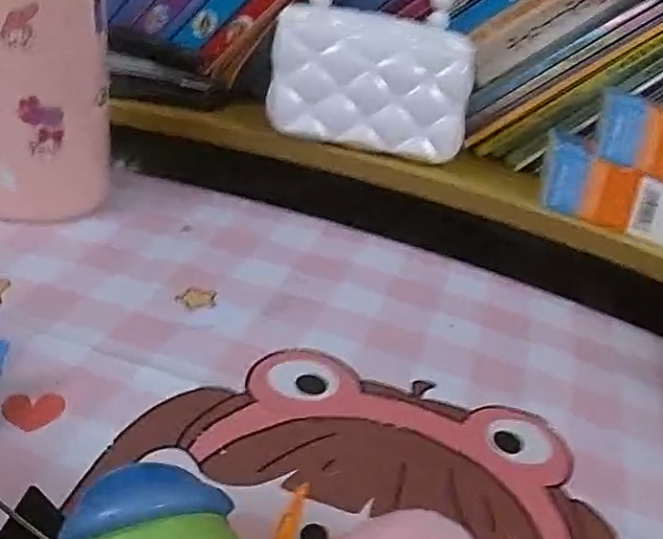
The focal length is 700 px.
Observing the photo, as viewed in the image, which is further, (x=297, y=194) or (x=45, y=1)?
(x=297, y=194)

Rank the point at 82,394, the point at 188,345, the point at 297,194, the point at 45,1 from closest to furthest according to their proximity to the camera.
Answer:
the point at 82,394
the point at 188,345
the point at 45,1
the point at 297,194

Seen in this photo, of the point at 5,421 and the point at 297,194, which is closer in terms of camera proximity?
the point at 5,421

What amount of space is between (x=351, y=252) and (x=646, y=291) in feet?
0.62

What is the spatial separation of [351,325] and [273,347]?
0.05 metres

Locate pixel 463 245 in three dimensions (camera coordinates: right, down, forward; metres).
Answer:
(0.083, -0.017, 0.447)

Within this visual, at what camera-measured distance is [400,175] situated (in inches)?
17.18

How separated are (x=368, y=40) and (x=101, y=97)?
0.16m

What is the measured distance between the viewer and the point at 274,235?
415mm

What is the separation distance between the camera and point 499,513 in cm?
24.7

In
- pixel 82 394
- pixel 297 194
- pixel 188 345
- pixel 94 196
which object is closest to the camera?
pixel 82 394

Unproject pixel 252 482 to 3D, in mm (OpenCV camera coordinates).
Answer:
(-27, 73, 238)

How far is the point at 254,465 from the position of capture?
0.808 feet

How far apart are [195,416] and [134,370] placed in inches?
1.49

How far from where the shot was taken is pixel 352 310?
355 millimetres

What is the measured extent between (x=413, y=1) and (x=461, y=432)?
0.965ft

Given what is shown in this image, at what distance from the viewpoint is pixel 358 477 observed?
0.25 meters

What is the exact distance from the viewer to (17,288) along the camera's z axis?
12.84 inches

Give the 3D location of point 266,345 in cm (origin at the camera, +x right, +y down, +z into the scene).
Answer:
(-2.9, 3.3, 31.6)

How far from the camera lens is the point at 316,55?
1.403 ft

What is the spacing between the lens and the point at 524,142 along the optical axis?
0.47 meters

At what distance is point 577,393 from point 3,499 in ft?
0.84

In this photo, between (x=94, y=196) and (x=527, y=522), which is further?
(x=94, y=196)
